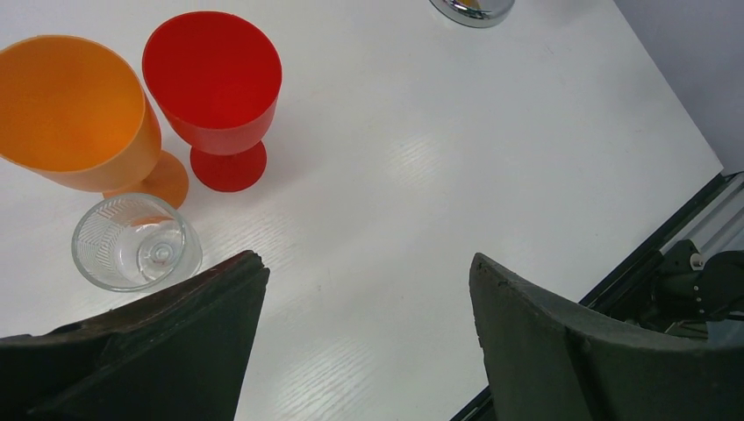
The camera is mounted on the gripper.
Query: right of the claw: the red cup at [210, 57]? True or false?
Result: False
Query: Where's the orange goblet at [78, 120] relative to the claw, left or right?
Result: Left
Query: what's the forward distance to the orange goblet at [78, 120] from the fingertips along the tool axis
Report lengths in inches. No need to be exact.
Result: 5in
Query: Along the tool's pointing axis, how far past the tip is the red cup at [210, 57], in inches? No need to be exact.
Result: 6in
